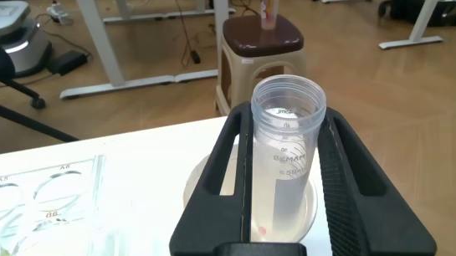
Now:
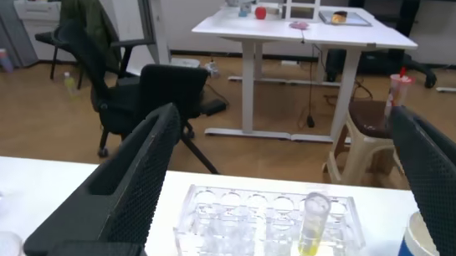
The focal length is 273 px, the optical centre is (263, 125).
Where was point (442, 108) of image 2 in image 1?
[328, 19]
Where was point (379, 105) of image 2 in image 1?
[254, 20]
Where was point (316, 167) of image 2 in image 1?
[208, 106]
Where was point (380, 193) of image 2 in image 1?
[210, 125]
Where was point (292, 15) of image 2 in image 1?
out of view
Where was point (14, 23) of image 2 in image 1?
out of view
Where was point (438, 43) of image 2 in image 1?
out of view
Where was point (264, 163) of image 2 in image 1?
[147, 116]
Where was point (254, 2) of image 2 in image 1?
out of view
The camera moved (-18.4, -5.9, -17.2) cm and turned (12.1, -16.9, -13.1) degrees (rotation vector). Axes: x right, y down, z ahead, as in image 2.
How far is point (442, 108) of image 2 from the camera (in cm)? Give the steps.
In image 1: (328, 19)
Lens distortion: small
Without the rotation = (328, 19) rotated by (-12.1, 16.9, 13.1) degrees = (434, 100)
Shift in x = 434 - 442 = -8 px, too small to triangulate
Depth: about 230.2 cm
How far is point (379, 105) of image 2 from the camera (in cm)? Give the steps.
In image 1: (254, 20)
Lens distortion: small
Without the rotation = (254, 20) rotated by (-12.1, 16.9, 13.1) degrees = (352, 89)
Shift in x = 352 - 379 = -27 px
Pixels from centre = 352 - 263 = 89 px
Depth = (focal length * move right - pixels from centre * move ahead) / shift = (273 * (-18.4) - 89 * (-17.2)) / (-27) = (-5023.2 - (-1530.8)) / (-27) = -3492.4 / (-27) = 129.3 cm
